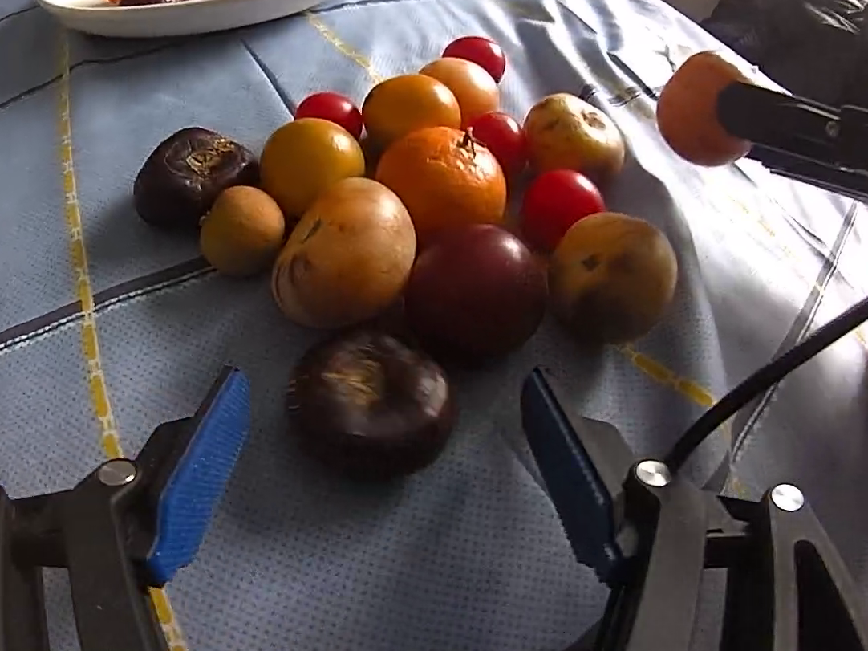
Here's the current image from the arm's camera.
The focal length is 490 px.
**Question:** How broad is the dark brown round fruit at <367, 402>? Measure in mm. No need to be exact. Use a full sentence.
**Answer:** The physical width of the dark brown round fruit at <367, 402> comes out to 42 mm.

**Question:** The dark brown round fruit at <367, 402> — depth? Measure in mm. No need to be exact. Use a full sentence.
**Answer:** In this image, the depth of the dark brown round fruit at <367, 402> is roughly 113 mm.

